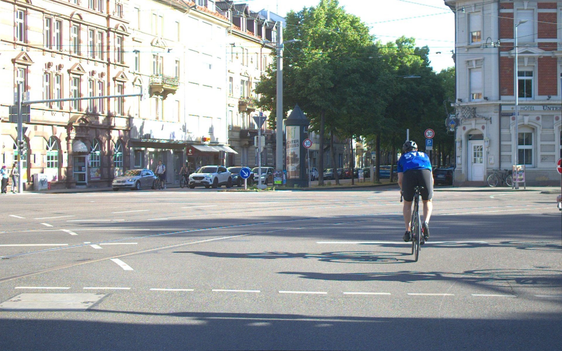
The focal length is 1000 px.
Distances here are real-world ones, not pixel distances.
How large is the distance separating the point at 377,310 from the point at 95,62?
62640 mm

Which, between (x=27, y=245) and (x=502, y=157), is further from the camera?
(x=502, y=157)

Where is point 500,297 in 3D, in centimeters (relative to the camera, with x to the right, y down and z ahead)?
(242, 137, 1099)

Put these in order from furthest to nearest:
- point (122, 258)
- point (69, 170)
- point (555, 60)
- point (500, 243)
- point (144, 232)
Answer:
point (69, 170), point (555, 60), point (144, 232), point (500, 243), point (122, 258)

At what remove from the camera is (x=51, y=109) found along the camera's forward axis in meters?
64.1

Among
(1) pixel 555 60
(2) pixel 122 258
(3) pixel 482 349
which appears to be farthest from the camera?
(1) pixel 555 60

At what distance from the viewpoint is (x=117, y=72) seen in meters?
73.6

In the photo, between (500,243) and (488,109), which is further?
(488,109)

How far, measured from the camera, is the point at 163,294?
10.7m

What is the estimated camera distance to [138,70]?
251 feet

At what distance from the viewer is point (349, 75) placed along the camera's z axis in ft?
225

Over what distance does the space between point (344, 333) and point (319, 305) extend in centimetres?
147

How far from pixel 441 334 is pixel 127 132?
6730cm

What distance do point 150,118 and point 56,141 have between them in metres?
14.1

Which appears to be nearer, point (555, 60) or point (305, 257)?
point (305, 257)

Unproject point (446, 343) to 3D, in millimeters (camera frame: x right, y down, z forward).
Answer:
(1372, 1403, 8232)

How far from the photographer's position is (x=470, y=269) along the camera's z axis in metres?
13.5

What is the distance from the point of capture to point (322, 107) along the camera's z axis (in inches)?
2789

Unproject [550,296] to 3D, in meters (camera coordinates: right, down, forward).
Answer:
(3.00, 1.37, 11.08)

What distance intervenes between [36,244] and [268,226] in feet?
18.6

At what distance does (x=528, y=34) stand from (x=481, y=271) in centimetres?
4693

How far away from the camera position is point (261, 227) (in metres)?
20.3

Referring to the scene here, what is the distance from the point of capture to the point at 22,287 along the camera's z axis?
10953 mm
